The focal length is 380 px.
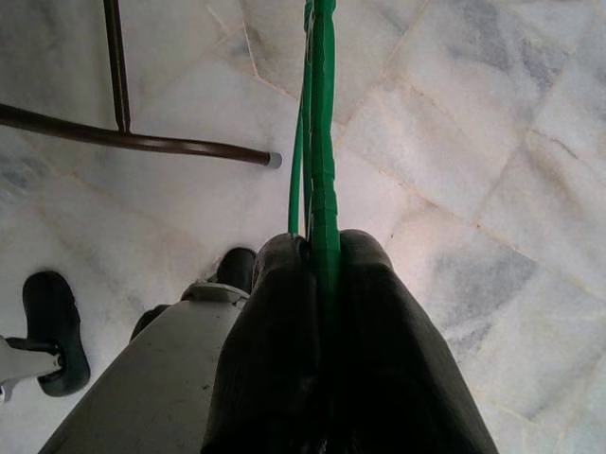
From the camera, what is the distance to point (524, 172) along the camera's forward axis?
673 mm

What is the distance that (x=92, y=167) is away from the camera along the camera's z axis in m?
0.615

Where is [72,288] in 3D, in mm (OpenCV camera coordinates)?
(-370, 103, 610)

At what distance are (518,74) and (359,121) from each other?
0.994 ft

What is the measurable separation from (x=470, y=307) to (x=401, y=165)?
0.891ft

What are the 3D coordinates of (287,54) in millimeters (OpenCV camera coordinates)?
(-27, -285, 642)

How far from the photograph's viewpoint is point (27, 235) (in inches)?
23.92

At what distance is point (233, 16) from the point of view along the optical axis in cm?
63.7

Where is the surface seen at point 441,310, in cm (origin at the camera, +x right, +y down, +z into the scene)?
(23.7, 15.0, 65.4)

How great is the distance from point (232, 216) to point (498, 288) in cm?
47.4

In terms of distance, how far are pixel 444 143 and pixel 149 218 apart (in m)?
0.514

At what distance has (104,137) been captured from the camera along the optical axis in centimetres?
47.5

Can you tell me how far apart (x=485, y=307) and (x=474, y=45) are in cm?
46.1

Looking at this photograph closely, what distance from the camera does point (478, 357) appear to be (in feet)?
2.159

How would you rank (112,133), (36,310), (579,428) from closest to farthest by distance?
(112,133)
(36,310)
(579,428)

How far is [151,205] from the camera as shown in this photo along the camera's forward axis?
2.034 feet

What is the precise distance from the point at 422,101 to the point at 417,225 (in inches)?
8.48

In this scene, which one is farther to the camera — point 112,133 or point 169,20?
point 169,20

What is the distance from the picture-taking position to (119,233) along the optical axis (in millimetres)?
616

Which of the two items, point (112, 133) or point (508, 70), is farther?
point (508, 70)

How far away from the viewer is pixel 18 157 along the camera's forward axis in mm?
609

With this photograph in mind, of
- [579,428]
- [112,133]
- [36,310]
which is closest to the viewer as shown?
[112,133]

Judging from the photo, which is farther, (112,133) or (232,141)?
(232,141)
